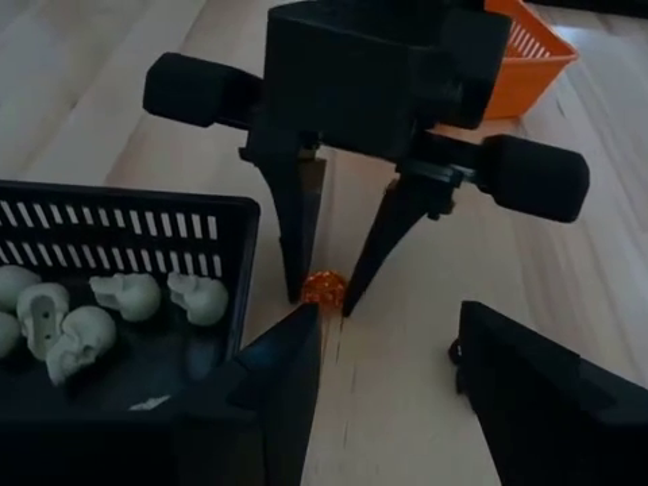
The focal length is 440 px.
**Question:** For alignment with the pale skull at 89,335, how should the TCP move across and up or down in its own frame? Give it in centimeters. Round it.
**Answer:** left by 12 centimeters, then down by 5 centimeters

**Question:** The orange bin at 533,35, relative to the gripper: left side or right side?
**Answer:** right

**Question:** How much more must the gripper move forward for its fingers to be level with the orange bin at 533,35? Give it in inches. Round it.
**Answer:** roughly 11 inches

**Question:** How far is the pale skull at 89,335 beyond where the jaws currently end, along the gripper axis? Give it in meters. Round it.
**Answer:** roughly 0.06 meters

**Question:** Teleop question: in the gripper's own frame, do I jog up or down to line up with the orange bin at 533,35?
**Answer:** up

